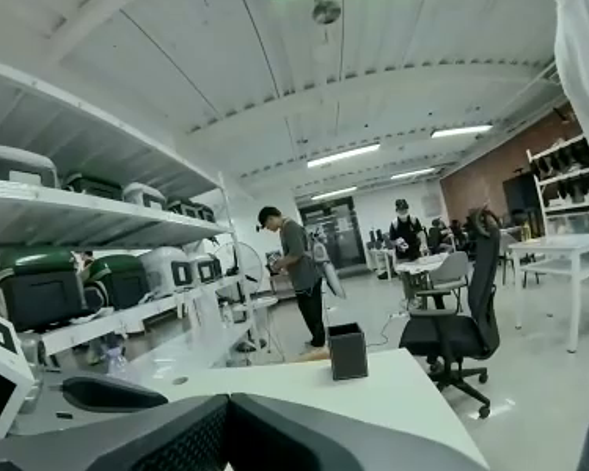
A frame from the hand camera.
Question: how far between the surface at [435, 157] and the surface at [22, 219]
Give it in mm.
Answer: 6773 mm

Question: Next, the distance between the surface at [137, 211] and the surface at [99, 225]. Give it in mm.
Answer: 234 mm

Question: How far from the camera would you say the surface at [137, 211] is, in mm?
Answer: 851 mm

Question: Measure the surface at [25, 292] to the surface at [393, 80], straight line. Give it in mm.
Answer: 3469 mm

